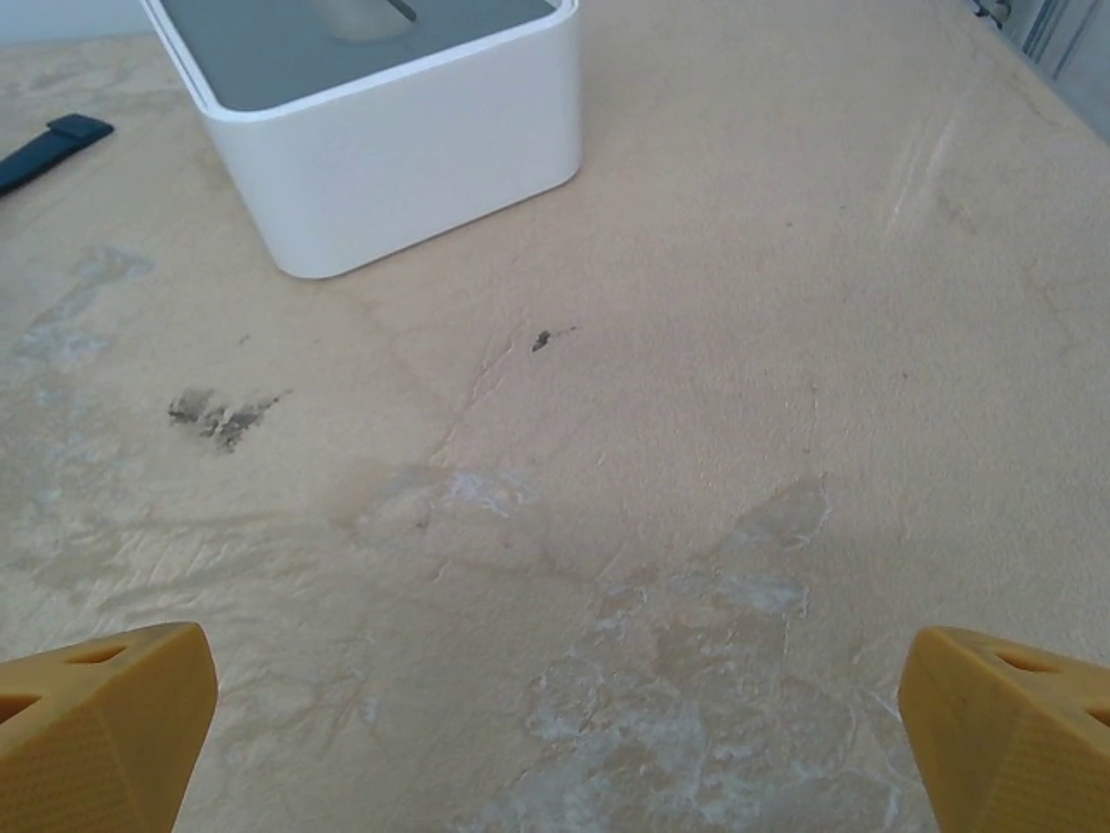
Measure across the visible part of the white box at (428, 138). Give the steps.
True span ~ 12.1 cm
Endpoints: (212, 138), (580, 138)
Span in the image = 580 - 212 = 368 px
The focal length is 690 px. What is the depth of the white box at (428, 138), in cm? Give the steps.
Depth = focal length * true span / span in the image = 690 * 12.1 / 368 = 22.7 cm
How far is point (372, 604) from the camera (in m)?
0.162
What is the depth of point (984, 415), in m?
0.185
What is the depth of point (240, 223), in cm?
25.6
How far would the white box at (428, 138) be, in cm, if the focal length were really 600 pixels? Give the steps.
Depth = focal length * true span / span in the image = 600 * 12.1 / 368 = 19.7 cm
